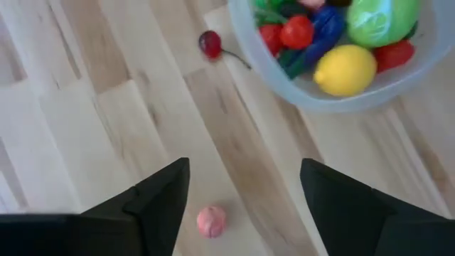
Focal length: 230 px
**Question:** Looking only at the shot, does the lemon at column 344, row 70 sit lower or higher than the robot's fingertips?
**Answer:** The lemon at column 344, row 70 is higher in the shot.

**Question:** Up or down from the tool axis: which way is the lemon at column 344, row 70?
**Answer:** Move up.

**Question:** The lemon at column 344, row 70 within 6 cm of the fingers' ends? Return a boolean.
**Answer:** false

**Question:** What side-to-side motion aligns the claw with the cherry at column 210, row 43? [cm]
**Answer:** Best guess: 2.8 cm left.

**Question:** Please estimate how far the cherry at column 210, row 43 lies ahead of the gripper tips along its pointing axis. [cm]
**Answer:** About 12.8 cm along the axis.

